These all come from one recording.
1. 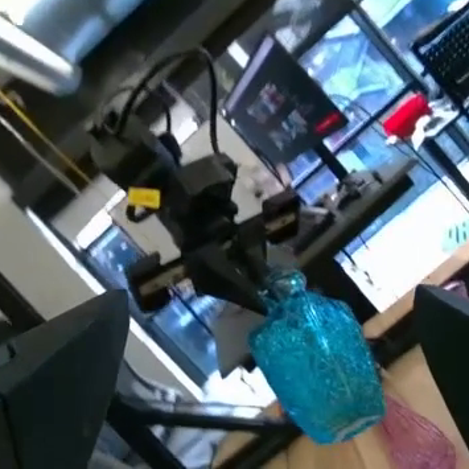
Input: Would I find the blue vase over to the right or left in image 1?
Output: right
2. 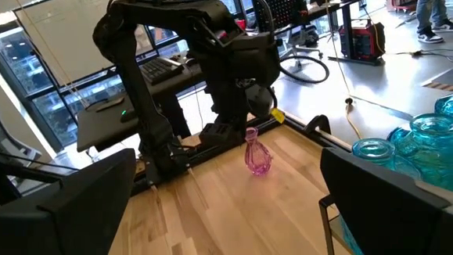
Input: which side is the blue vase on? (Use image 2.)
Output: right
